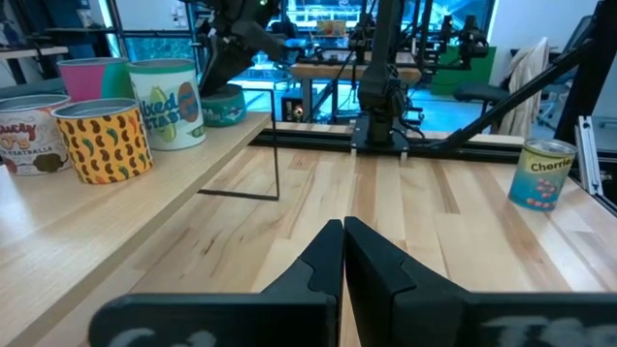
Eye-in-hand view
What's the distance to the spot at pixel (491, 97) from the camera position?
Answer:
~2115mm.
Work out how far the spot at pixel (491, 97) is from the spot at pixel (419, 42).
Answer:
~647mm.
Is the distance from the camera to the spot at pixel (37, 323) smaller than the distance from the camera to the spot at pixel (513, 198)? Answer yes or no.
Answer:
Yes.
